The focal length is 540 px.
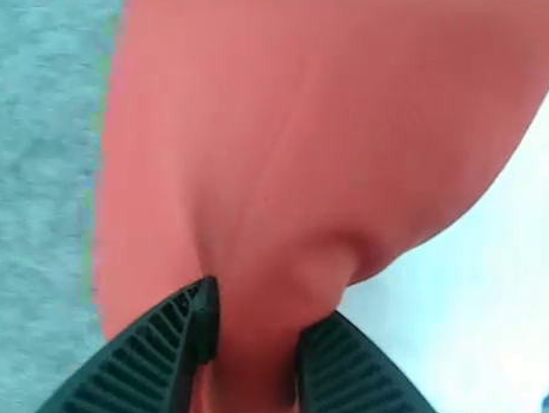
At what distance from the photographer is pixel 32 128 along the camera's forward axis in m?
0.287

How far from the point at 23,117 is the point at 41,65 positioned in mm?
29

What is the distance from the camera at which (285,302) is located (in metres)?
0.123

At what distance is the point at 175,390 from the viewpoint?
9.6 centimetres

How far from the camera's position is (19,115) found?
287mm

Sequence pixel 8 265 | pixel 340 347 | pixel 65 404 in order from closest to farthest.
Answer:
pixel 65 404, pixel 340 347, pixel 8 265

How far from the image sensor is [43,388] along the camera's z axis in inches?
11.22

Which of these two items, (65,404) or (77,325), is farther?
(77,325)

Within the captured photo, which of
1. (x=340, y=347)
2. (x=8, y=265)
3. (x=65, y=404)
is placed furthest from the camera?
(x=8, y=265)

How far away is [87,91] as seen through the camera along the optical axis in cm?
28.8

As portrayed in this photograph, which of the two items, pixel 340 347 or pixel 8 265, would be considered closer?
pixel 340 347

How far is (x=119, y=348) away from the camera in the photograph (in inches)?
4.05

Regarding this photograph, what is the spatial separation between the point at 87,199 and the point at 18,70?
0.077 m

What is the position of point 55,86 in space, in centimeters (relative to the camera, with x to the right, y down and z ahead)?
(-11.5, -6.3, 28.8)

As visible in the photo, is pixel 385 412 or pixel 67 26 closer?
pixel 385 412

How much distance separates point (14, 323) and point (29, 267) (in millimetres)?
30

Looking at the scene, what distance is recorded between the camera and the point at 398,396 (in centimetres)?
9.2

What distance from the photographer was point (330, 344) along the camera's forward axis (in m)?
0.110

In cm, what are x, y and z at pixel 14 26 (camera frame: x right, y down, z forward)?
(-13.6, -9.4, 28.7)

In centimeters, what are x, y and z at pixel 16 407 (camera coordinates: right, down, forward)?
(-13.5, 10.5, 28.4)

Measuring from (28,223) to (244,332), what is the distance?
0.203 meters

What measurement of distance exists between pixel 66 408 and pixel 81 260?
0.211 metres

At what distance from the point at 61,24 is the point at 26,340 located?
0.547 feet
